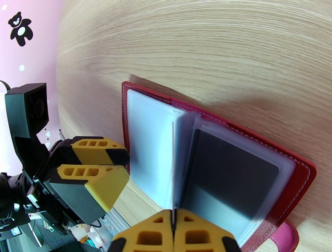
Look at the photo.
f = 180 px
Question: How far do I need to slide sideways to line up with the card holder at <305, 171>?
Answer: right by 6.3 cm

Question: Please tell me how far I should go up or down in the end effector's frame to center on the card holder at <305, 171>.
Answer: up by 3.7 cm

